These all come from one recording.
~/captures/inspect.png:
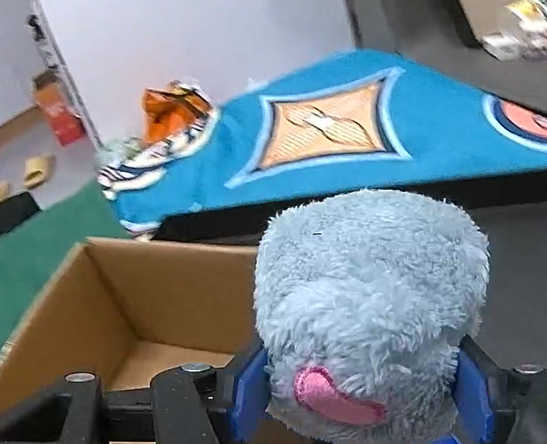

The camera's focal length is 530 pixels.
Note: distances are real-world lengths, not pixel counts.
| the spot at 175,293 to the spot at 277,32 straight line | 1.403 m |
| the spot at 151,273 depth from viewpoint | 0.314 m |
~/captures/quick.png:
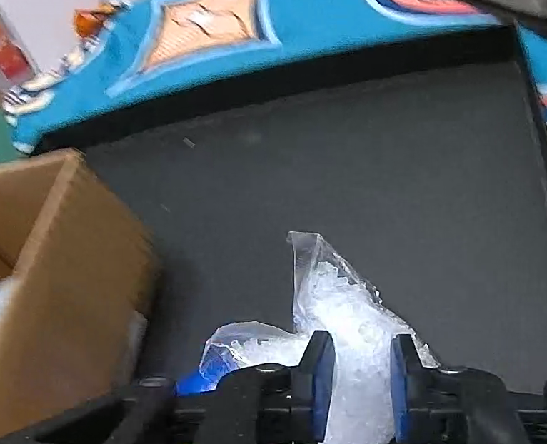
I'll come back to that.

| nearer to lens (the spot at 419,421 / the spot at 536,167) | The spot at 419,421 |
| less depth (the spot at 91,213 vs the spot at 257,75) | The spot at 91,213 |
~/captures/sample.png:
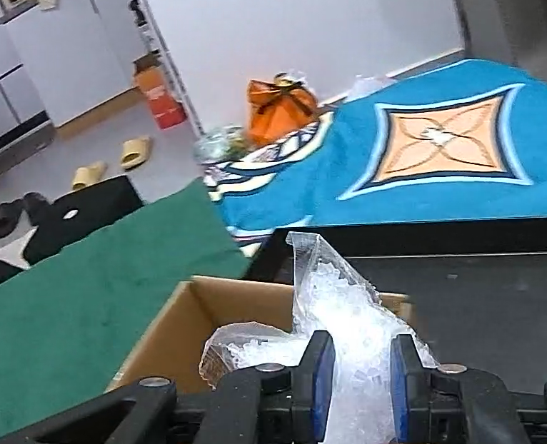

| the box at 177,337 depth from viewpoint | 0.323 m |
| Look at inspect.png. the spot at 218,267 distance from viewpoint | 0.287 m |
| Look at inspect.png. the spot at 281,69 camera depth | 1.624 m |
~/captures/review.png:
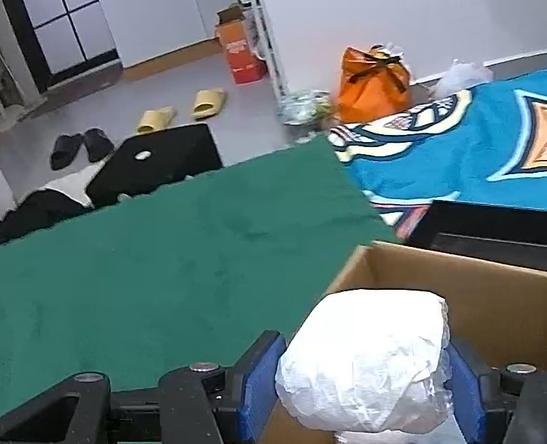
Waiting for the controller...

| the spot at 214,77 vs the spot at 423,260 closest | The spot at 423,260 |
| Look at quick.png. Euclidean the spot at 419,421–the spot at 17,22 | 1.557 m |
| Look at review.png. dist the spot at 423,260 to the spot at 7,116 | 3.084 m |
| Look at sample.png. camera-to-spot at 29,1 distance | 2.235 m |
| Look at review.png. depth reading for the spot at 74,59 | 2.955 m |
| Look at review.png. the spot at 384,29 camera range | 1.408 m |
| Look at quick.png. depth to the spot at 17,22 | 1.309 m |
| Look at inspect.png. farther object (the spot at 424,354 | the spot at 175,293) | The spot at 175,293 |
